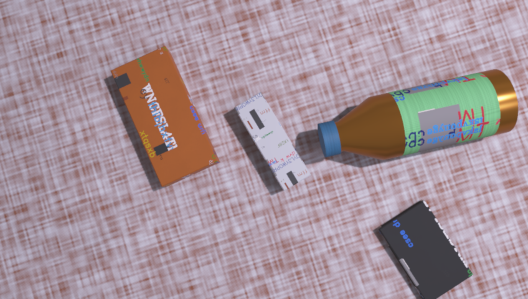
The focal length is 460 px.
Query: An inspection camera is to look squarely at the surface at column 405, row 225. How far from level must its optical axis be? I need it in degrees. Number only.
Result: 90
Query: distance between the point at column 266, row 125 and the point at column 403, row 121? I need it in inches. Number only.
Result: 5
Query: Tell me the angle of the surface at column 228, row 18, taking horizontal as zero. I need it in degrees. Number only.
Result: 0
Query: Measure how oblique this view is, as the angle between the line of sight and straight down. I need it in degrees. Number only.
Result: 4
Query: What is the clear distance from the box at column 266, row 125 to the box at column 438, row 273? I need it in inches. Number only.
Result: 3
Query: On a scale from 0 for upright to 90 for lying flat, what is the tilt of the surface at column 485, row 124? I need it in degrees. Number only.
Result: 49
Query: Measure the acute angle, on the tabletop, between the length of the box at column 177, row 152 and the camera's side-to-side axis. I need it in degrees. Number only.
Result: 65
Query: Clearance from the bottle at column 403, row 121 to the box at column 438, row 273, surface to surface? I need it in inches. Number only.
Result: 2
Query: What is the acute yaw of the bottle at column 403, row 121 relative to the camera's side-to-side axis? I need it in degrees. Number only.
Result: 13
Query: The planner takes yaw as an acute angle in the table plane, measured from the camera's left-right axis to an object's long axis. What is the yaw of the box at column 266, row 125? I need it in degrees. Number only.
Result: 59
